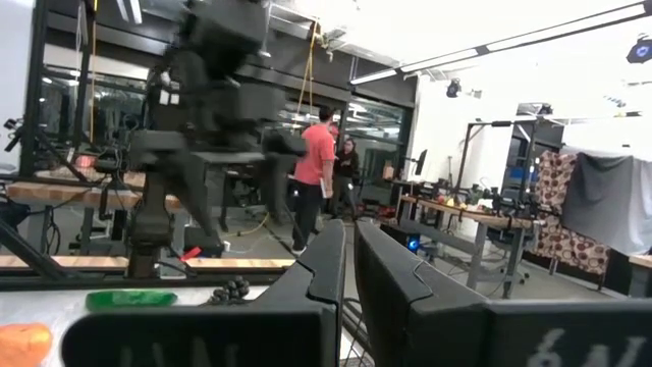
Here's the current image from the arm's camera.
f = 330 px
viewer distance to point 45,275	43 centimetres
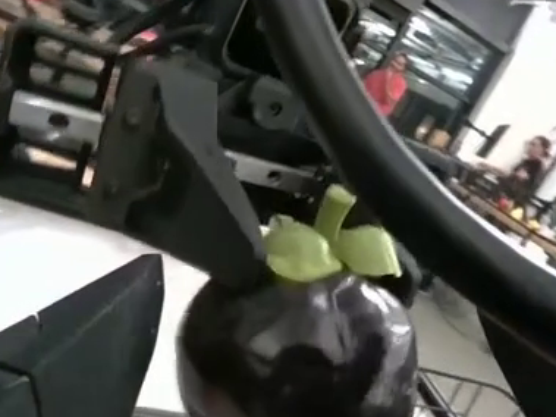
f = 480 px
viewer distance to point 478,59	451 centimetres
